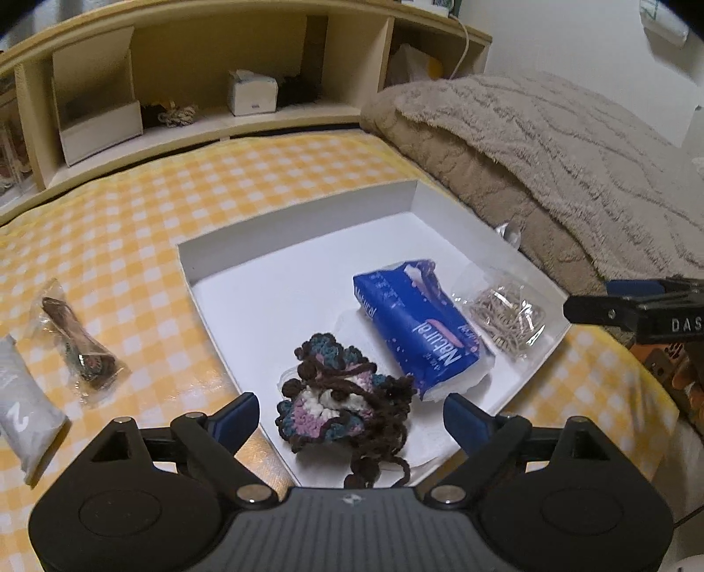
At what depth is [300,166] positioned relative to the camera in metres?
0.47

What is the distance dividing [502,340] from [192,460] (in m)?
0.30

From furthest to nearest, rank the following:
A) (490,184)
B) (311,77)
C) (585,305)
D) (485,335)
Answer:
(311,77), (490,184), (485,335), (585,305)

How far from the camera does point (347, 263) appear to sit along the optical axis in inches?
13.80

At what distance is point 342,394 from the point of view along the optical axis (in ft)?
0.65

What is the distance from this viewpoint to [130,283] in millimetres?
291

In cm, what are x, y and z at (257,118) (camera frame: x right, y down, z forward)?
(-18.7, -40.4, 54.5)

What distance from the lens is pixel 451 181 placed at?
495 mm

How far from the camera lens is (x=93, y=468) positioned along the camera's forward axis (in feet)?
0.18

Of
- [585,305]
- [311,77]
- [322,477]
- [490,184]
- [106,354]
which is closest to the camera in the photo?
[585,305]

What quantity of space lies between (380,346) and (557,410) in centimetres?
18.6

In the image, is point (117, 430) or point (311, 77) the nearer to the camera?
point (117, 430)

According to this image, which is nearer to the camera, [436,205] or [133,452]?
[133,452]

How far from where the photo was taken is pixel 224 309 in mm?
288

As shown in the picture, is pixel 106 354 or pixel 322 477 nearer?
pixel 322 477

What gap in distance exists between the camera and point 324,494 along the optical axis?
0.06m

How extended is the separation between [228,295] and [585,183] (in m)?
0.47

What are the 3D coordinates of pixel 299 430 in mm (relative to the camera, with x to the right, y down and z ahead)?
(-33, 69, 196)

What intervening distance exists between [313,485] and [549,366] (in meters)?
0.26

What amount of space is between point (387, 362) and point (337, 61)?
78.1cm

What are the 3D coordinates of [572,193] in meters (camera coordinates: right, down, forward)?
(0.308, -0.177, 0.357)

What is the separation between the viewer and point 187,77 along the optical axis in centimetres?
52.7

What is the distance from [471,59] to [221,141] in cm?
71.8
